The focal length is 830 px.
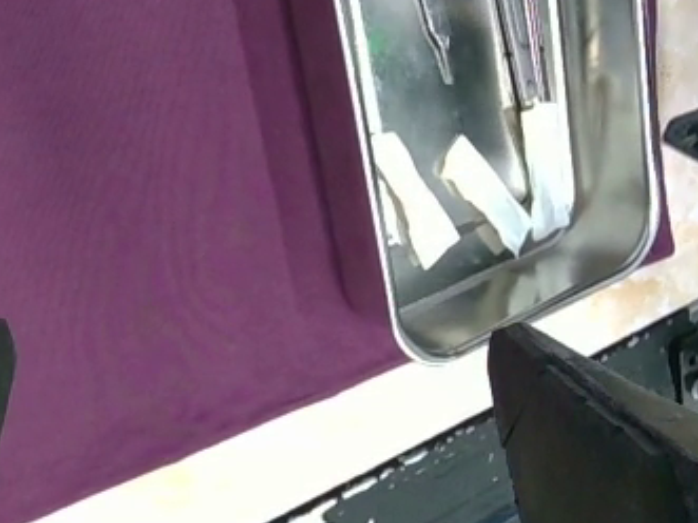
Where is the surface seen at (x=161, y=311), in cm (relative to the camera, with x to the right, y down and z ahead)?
(-7.4, 1.9, 32.0)

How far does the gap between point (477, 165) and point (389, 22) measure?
0.08m

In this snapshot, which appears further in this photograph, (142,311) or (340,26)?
(142,311)

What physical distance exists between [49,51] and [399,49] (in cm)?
15.1

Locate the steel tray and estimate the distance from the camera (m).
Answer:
[637,155], 0.407 m

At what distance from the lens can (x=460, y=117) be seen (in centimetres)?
38.4

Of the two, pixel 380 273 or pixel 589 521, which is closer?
pixel 589 521

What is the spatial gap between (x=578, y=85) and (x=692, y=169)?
4.70 inches

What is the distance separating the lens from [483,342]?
14.32 inches

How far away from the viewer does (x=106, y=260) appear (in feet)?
0.99

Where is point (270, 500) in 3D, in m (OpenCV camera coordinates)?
(-0.036, 0.108, 0.372)

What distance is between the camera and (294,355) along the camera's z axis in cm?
36.0

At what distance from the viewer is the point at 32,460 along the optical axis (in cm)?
30.2

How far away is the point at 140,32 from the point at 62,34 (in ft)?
0.10

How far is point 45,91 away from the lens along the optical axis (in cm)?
27.8

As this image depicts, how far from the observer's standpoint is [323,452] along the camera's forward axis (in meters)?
0.38

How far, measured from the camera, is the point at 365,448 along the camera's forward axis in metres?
0.40
